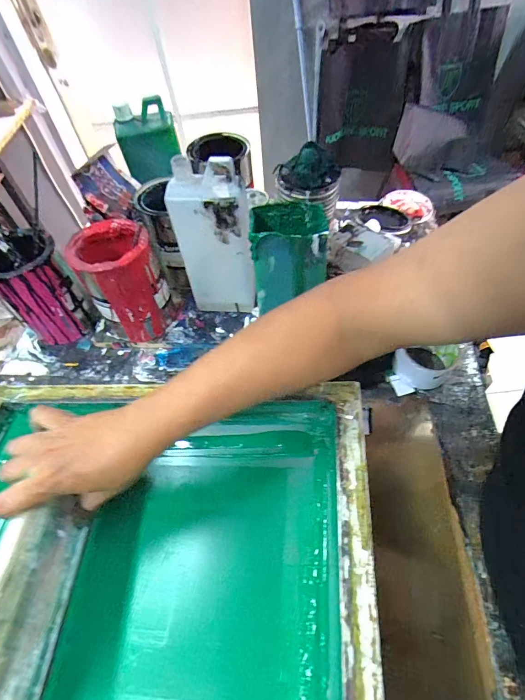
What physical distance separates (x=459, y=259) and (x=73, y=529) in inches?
16.58

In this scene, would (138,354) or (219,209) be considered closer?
(219,209)

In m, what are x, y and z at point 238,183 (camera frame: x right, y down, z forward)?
(-0.028, -0.202, 0.463)

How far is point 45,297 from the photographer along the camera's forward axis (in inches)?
21.33

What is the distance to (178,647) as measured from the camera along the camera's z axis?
306 mm

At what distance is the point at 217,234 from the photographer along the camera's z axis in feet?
1.601

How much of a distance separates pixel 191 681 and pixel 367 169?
210.9 centimetres

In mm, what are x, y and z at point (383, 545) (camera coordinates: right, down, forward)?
(207, 335, 556)

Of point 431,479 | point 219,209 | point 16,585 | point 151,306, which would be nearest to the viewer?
point 16,585

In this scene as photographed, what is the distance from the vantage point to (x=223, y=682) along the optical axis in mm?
286

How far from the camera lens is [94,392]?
0.475 m

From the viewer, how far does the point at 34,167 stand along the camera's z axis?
1.772 meters

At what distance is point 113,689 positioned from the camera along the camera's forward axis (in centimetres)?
29.8

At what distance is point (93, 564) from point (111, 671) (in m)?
0.104

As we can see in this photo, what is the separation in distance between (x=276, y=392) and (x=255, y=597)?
206mm

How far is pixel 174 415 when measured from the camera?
0.315 metres

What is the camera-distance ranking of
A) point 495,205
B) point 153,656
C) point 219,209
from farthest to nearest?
point 219,209
point 153,656
point 495,205

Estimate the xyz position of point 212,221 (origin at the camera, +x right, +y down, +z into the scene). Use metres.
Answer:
(-0.062, -0.160, 0.472)

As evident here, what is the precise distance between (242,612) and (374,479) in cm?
38.1

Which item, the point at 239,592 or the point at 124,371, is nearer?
the point at 239,592

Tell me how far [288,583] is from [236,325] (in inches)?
14.82

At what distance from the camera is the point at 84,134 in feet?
6.118

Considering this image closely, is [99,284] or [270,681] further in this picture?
[99,284]
